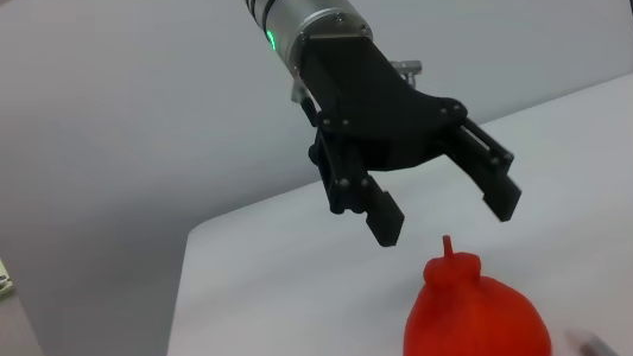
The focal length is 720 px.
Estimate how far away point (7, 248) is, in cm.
81.2
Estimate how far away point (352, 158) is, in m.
0.358
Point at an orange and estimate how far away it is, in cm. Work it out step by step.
Pixel: (475, 334)
Edge pixels: (411, 309), (536, 309)
Span in pixels = 536 - 411 = 125 px
Real span ~ 7.0 cm
Depth = focal length * real span / span in pixels = 720 * 7.0 / 125 = 40.3 cm
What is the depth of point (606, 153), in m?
0.703
